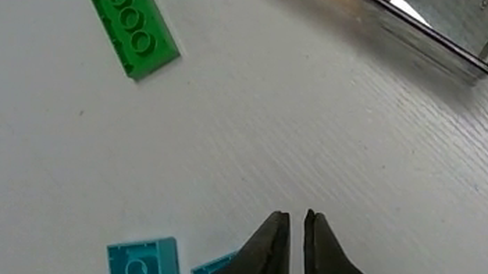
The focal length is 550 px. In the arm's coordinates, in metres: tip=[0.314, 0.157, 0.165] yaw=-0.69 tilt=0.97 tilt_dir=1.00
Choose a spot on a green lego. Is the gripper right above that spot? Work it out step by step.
Green lego: at (135, 28)
Going straight down, the gripper lands at: (358, 216)
Gap right in the image ≈ -0.130 m
Gap up in the image ≈ 0.108 m
Image right, in the arm's axes = (cos(yaw), sin(yaw)) = (cos(-0.69), sin(-0.69)) = (0.771, -0.637)
Image up, in the arm's axes = (-sin(yaw), cos(yaw)) = (0.637, 0.771)
Move = gap right × image right + gap up × image up = -0.130 × (0.771, -0.637) + 0.108 × (0.637, 0.771) = (-0.031, 0.166) m
Target = tip + move = (0.314, 0.157) + (-0.031, 0.166) = (0.283, 0.323) m
Distance to move = √((-0.031)² + 0.166²) = 0.169 m
Lined up (within 0.02 m)? 0.169 ≥ 0.02, so no
